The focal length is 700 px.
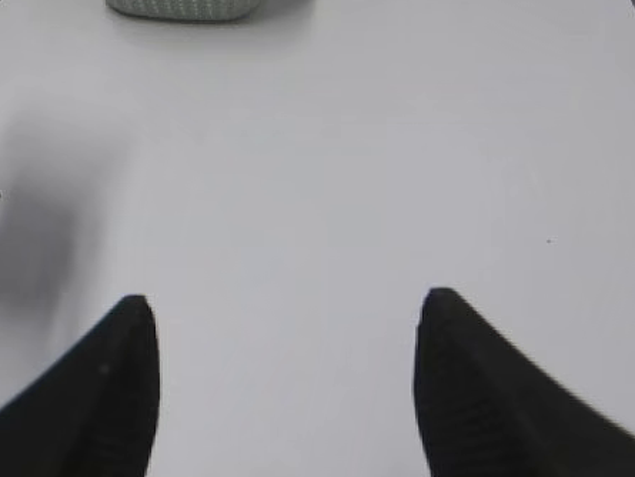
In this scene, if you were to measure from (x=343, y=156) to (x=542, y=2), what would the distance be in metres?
0.223

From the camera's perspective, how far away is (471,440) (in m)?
0.095

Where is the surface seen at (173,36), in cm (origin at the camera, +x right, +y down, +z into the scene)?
(-10.4, -14.5, 49.5)

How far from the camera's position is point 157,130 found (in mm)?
443

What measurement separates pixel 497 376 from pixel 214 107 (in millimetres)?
391

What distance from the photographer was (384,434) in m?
0.339

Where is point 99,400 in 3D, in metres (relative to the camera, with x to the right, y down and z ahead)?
(-0.027, 0.020, 0.087)

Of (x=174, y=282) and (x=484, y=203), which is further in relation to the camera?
(x=484, y=203)

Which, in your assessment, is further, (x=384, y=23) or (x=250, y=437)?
(x=384, y=23)

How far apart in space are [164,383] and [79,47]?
10.37 inches

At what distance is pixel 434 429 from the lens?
0.112 metres

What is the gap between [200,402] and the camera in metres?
0.344

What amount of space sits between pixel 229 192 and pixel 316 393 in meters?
0.135

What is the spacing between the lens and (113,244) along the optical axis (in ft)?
1.288

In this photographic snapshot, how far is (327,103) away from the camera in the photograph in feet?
1.521

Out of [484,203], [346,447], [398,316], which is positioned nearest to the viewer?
[346,447]

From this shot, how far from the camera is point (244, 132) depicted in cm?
44.5

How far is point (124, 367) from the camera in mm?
97

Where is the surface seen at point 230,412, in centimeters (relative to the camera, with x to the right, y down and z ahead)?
(-4.2, 8.3, 34.1)

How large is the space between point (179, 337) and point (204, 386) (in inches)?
1.19

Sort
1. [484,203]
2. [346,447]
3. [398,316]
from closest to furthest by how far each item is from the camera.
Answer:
[346,447]
[398,316]
[484,203]

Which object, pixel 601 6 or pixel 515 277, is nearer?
pixel 515 277

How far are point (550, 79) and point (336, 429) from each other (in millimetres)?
290
